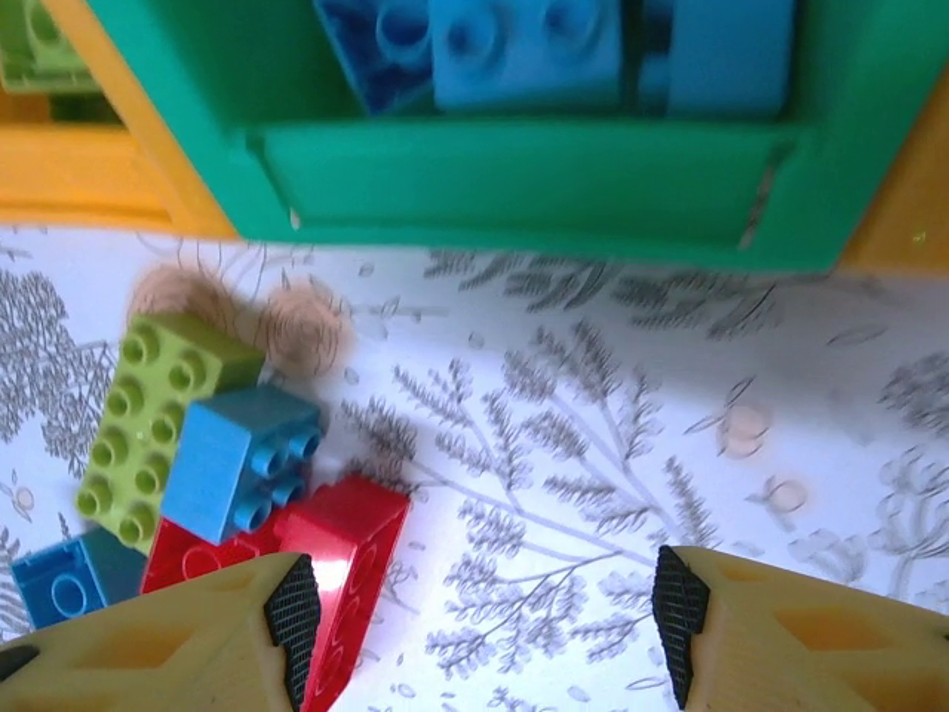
With the camera turned upside down around its lens axis, which side of the red lego at (349, 542) would the lime lego at (149, 423) be on, left or right?
right

From the middle of the image, which direction, left or right, should a sideways sweep go so that it reaches the border having never met the lime lego at (149, 423)?
right

